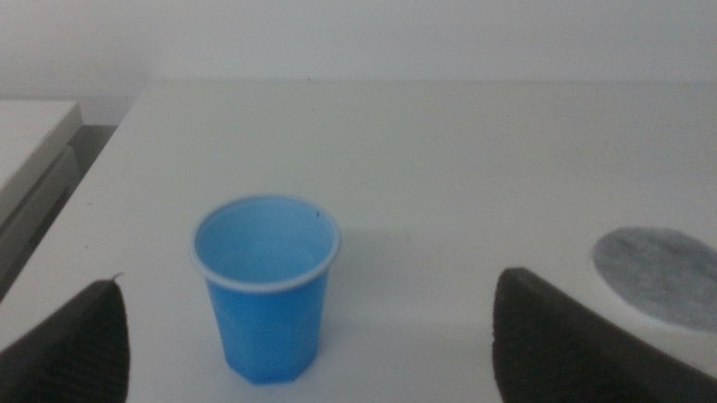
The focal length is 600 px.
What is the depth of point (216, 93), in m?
0.612
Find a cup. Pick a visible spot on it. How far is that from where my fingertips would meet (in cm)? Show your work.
Where the fingertips would meet: pixel (316, 311), depth ~ 11.9 cm
Cup: pixel (266, 241), depth ~ 30.8 cm
Ahead = object depth - fingertip depth = 30.8 - 11.9 = 18.9 cm
Right of the fingertips ~ -2.0 cm
Down from the fingertips ~ 1.0 cm
Straight-line distance = sqrt(ahead**2 + right**2 + down**2) = sqrt(18.9**2 + (-2.0)**2 + 1.0**2) = 19.0 cm
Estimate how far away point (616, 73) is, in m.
0.611
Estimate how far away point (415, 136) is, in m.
0.523
